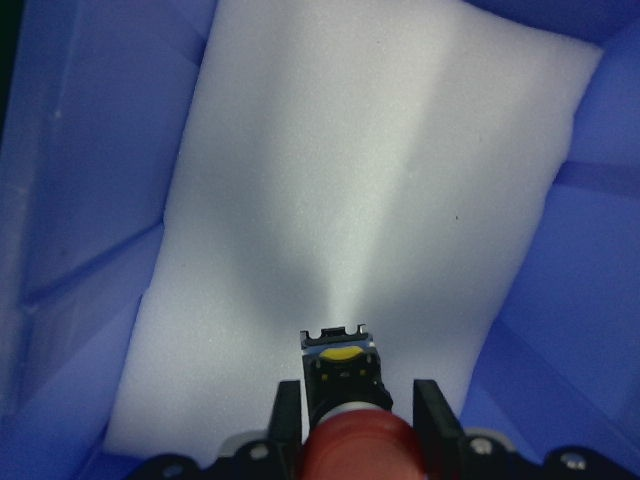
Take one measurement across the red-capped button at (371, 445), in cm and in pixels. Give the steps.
Actual size ≈ 3.4 cm
Opposite edges: (305, 445), (419, 445)
Size in the image = 419 - 305 = 114 px
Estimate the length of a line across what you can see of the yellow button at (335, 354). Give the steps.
Actual size ≈ 1.6 cm
Opposite edges: (320, 356), (362, 352)
Size in the image = sqrt((362 - 320)^2 + (356 - 352)^2) = 42 px
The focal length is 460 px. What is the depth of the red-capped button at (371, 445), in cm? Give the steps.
Distance from the camera = focal length * actual size / size in the image = 460 * 3.4 / 114 = 13.7 cm
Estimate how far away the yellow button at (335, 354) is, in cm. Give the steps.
Distance from the camera = focal length * actual size / size in the image = 460 * 1.6 / 42 = 17.5 cm
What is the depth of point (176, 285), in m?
0.220
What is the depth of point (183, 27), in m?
0.166
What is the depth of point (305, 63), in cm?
20.4
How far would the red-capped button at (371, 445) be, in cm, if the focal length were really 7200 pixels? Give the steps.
Distance from the camera = focal length * actual size / size in the image = 7200 * 3.4 / 114 = 214.7 cm
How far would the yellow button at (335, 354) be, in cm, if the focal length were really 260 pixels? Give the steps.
Distance from the camera = focal length * actual size / size in the image = 260 * 1.6 / 42 = 9.9 cm
